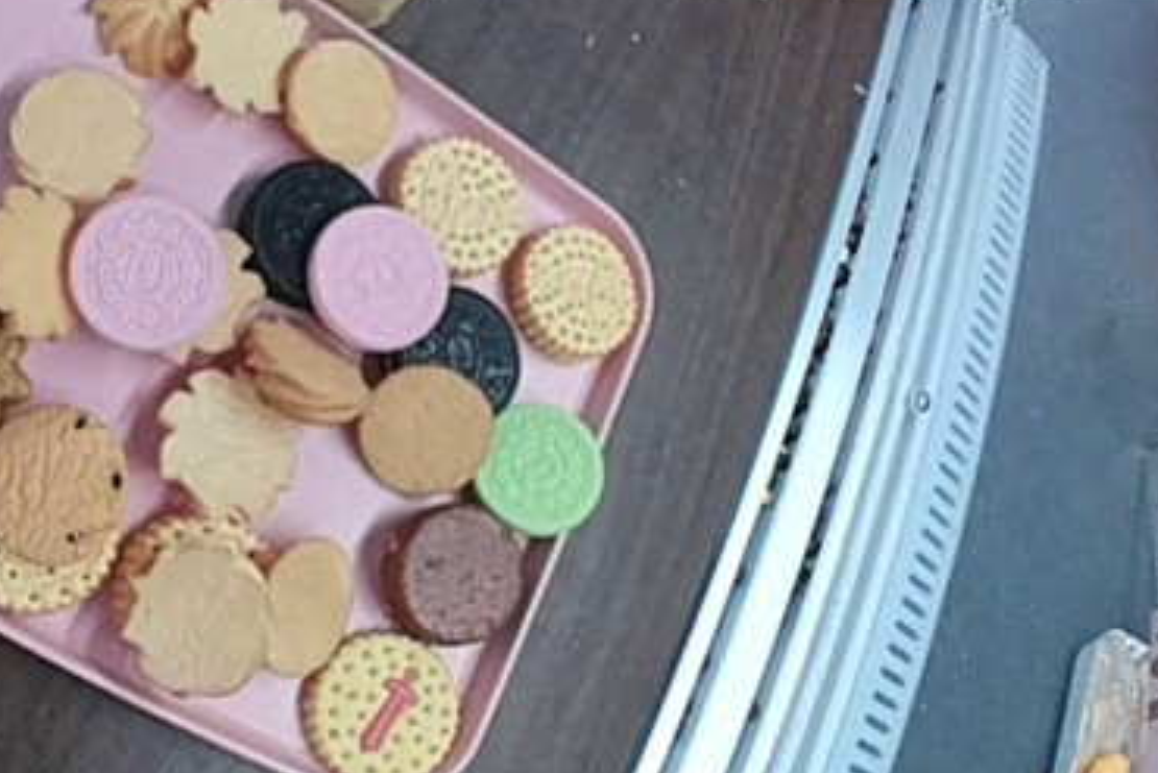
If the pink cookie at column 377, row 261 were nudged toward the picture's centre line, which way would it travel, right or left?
Right.
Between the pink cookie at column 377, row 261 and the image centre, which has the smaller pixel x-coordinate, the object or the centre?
The object.
